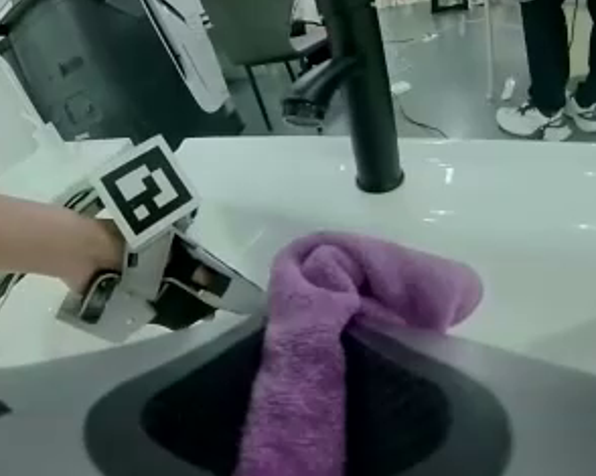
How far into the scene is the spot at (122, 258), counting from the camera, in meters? From the lens, the spot at (122, 258) is about 0.225 meters away.
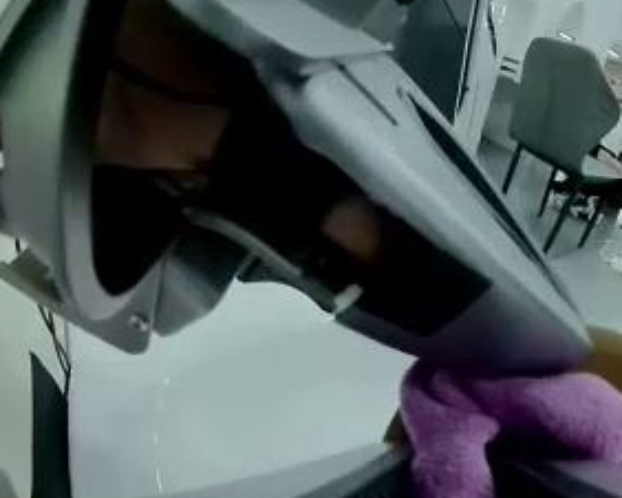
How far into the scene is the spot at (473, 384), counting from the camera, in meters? From the lens, the spot at (473, 384) is about 0.071 meters away.
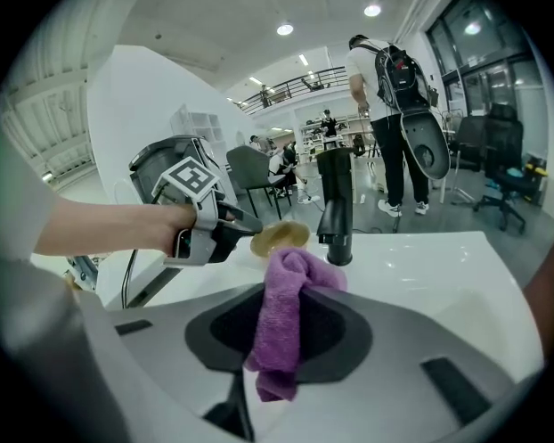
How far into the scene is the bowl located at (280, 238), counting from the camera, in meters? From the lens, the bowl located at (280, 238) is about 0.290 meters away.
